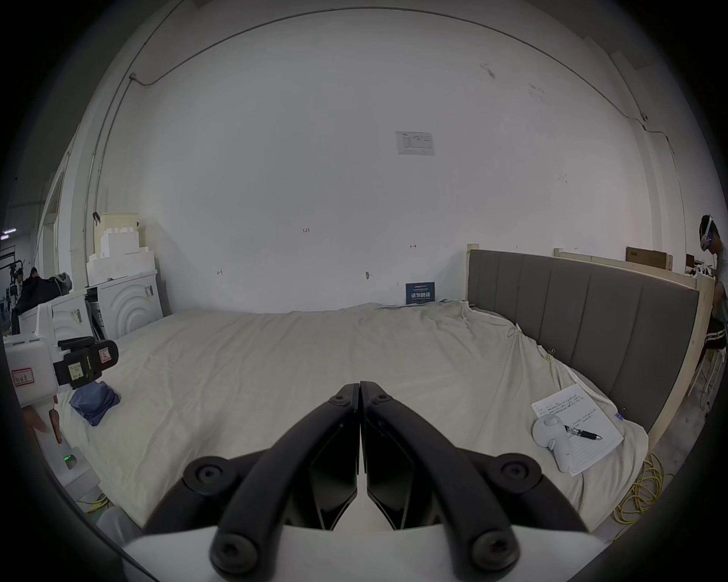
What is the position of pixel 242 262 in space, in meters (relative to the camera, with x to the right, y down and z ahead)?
(-0.773, -0.189, 1.224)

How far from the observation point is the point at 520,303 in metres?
0.65

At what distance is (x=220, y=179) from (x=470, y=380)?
5.539 feet

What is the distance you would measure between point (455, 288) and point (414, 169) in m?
0.76

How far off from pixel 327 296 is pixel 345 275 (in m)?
0.17

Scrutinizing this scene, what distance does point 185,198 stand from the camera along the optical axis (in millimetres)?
1118

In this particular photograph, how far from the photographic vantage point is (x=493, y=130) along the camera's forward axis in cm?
101.8

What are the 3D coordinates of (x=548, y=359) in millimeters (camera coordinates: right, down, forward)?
(522, 194, 445)

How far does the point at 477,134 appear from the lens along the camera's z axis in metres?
1.03

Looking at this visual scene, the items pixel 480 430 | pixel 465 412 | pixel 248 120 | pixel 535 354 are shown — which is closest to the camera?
pixel 480 430

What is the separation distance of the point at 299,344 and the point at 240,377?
10.26 inches

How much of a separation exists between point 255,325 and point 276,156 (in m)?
1.00

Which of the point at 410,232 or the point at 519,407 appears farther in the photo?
the point at 410,232

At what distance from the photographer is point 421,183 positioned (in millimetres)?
1129

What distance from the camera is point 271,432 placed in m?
0.36

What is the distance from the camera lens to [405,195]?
1.15m

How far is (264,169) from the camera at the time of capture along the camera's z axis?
1.10m

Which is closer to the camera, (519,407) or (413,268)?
(519,407)

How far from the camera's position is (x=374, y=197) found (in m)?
1.15

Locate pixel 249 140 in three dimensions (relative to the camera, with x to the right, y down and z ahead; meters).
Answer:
(-0.752, -0.988, 1.050)

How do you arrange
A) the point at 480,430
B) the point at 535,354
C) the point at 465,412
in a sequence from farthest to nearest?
the point at 535,354
the point at 465,412
the point at 480,430

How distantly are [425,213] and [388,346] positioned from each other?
832 mm

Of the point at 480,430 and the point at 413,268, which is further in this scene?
the point at 413,268
